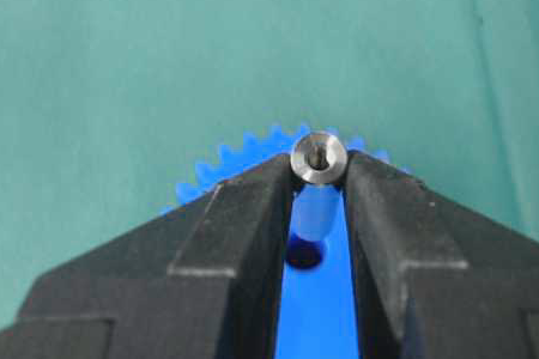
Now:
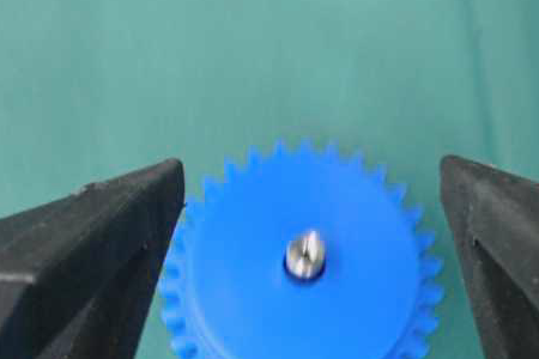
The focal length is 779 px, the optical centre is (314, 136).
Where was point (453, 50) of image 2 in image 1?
[454, 38]
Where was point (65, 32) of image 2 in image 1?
[61, 20]
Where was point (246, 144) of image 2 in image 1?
[244, 132]
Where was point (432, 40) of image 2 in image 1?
[433, 27]
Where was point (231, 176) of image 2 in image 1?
[228, 161]
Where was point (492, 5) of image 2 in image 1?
out of view
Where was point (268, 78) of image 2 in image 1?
[267, 66]
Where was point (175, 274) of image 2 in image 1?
hidden
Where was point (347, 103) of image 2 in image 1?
[347, 91]
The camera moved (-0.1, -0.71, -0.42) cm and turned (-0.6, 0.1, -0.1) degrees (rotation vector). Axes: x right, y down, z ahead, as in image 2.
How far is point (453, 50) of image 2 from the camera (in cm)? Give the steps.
Same point in image 1: (454, 38)
Lens distortion: small
With the camera's turn undone = (454, 38) rotated by (0.6, -0.1, 0.1) degrees = (453, 30)
Disparity in y = 30 − 50 = -20 px
Pixels from centre = 30 − 136 = -106 px
Depth = (focal length × move down − pixels from centre × move ahead) / disparity = (779 × (-0.71) − (-106) × (-0.42)) / (-20) = (-553.09 − 44.52) / (-20) = -597.61 / (-20) = 29.9 cm
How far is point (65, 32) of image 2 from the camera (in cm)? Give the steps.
Same point in image 1: (61, 20)
Lens distortion: small
With the camera's turn undone = (61, 20) rotated by (0.6, -0.1, 0.1) degrees = (59, 11)
Disparity in y = 11 − 32 = -21 px
Pixels from centre = 11 − 136 = -125 px
Depth = (focal length × move down − pixels from centre × move ahead) / disparity = (779 × (-0.71) − (-125) × (-0.42)) / (-21) = (-553.09 − 52.5) / (-21) = -605.59 / (-21) = 28.8 cm
